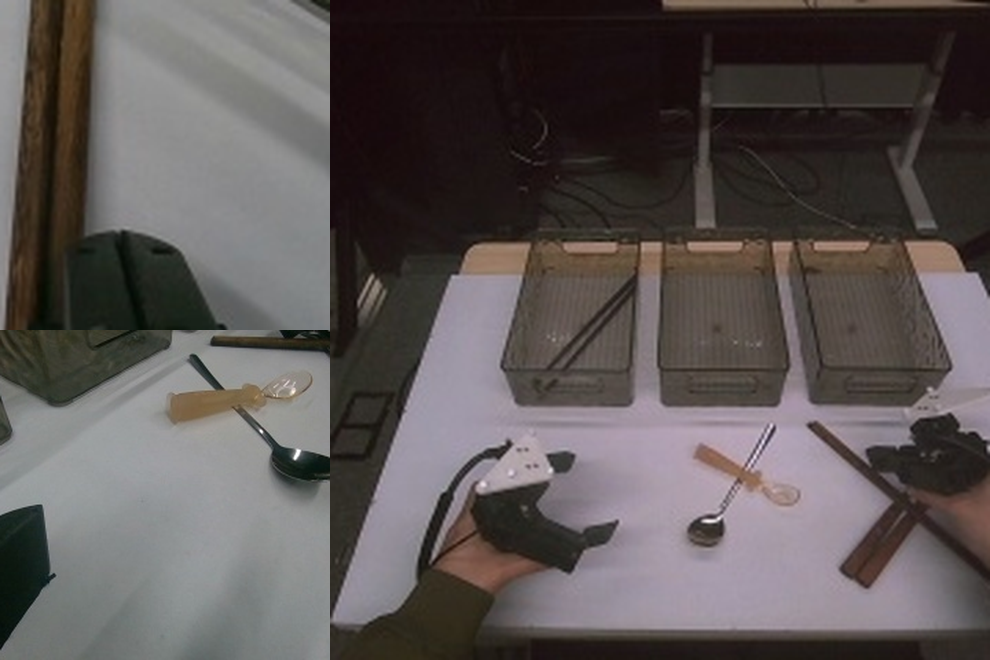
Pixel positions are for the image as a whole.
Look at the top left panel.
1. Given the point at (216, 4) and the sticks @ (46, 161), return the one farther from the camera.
The point at (216, 4)
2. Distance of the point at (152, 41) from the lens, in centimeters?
14.6 centimeters
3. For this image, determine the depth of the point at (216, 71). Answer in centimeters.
14.4 centimeters
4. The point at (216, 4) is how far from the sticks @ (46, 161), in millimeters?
54 millimeters
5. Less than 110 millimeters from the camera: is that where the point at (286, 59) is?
No
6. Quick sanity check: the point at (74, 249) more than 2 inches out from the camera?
Yes
